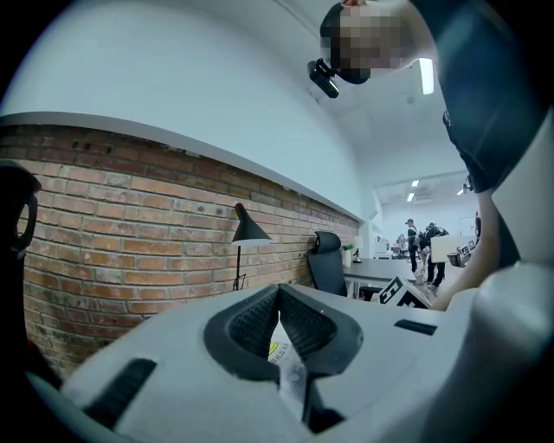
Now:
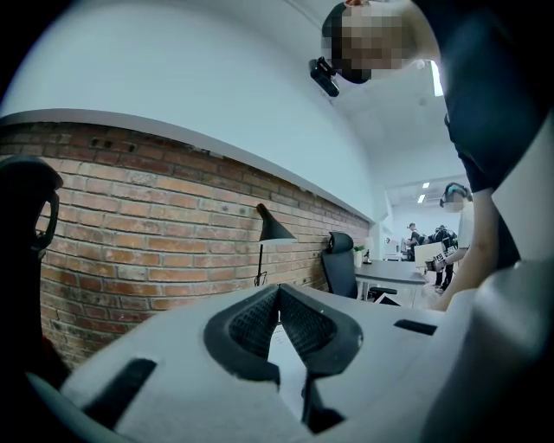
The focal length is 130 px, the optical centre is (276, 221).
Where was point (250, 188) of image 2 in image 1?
[228, 187]
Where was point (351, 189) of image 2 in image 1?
[337, 187]
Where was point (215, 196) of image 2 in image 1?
[191, 196]
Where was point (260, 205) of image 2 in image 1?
[239, 205]
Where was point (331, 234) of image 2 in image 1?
[317, 233]
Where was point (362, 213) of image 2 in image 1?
[350, 212]
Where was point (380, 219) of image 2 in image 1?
[369, 217]
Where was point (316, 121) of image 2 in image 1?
[300, 119]
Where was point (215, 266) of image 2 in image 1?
[191, 268]
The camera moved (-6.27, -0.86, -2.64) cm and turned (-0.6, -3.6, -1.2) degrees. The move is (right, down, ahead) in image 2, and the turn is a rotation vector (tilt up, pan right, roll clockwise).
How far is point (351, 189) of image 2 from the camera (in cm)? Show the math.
In image 1: (337, 187)
Lens distortion: too large to triangulate
Estimated depth ≈ 126.8 cm
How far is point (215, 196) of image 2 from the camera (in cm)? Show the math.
In image 1: (191, 196)
Lens distortion: too large to triangulate
Estimated depth ≈ 55.0 cm
